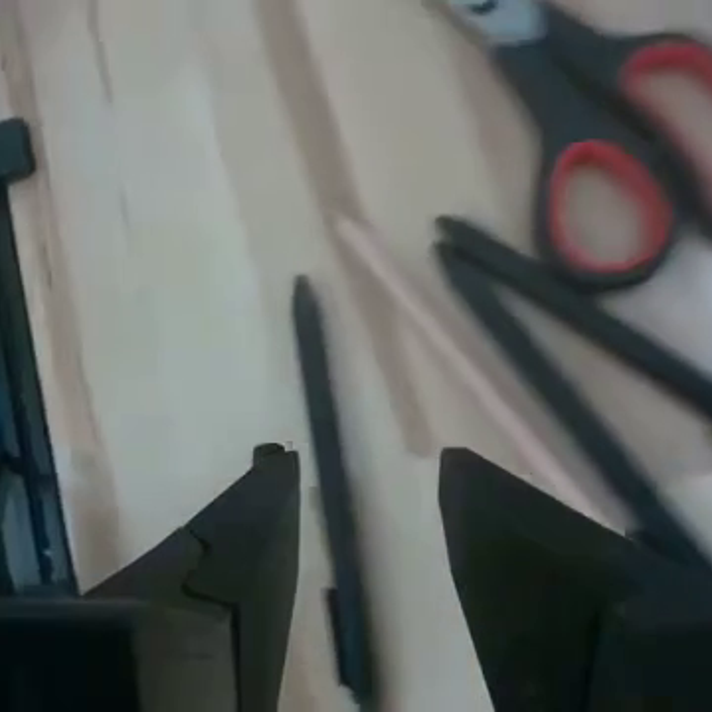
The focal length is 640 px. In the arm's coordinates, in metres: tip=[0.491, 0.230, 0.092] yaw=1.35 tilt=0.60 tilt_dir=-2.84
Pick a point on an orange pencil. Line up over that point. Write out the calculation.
Orange pencil: at (459, 364)
Spot straight below the gripper: (444, 462)
Error right in the picture: about 0.006 m
Error up in the picture: about 0.031 m
Picture right, in the arm's axes = (cos(yaw), sin(yaw)) = (cos(1.35), sin(1.35)) = (0.219, 0.976)
Picture up, in the arm's axes = (-sin(yaw), cos(yaw)) = (-0.976, 0.219)
Move = error right * picture right + error up * picture up = 0.006 * (0.219, 0.976) + 0.031 * (-0.976, 0.219) = (-0.029, 0.013) m
Goal = tip + move = (0.491, 0.230) + (-0.029, 0.013) = (0.462, 0.243) m
Length of the move = sqrt((-0.029)^2 + 0.013^2) = 0.032 m
Lined up before the move (within 0.02 m)? 0.032 >= 0.02, so no
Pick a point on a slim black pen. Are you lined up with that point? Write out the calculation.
Slim black pen: at (329, 495)
Spot straight below the gripper: (444, 462)
Error right in the picture: about -0.037 m
Error up in the picture: about -0.010 m
Picture right, in the arm's axes = (cos(yaw), sin(yaw)) = (cos(1.35), sin(1.35)) = (0.219, 0.976)
Picture up, in the arm's axes = (-sin(yaw), cos(yaw)) = (-0.976, 0.219)
Move = error right * picture right + error up * picture up = -0.037 * (0.219, 0.976) + (-0.010) * (-0.976, 0.219) = (0.002, -0.038) m
Goal = tip + move = (0.491, 0.230) + (0.002, -0.038) = (0.493, 0.192) m
Length of the move = sqrt(0.002^2 + (-0.038)^2) = 0.038 m
Lined up (within 0.02 m)? 0.038 >= 0.02, so no
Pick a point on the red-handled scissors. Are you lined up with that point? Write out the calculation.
Red-handled scissors: at (657, 137)
Spot straight below the gripper: (444, 462)
Error right in the picture: about 0.067 m
Error up in the picture: about 0.095 m
Picture right, in the arm's axes = (cos(yaw), sin(yaw)) = (cos(1.35), sin(1.35)) = (0.219, 0.976)
Picture up, in the arm's axes = (-sin(yaw), cos(yaw)) = (-0.976, 0.219)
Move = error right * picture right + error up * picture up = 0.067 * (0.219, 0.976) + 0.095 * (-0.976, 0.219) = (-0.078, 0.086) m
Goal = tip + move = (0.491, 0.230) + (-0.078, 0.086) = (0.413, 0.316) m
Length of the move = sqrt((-0.078)^2 + 0.086^2) = 0.116 m
Lined up (within 0.02 m)? 0.116 >= 0.02, so no
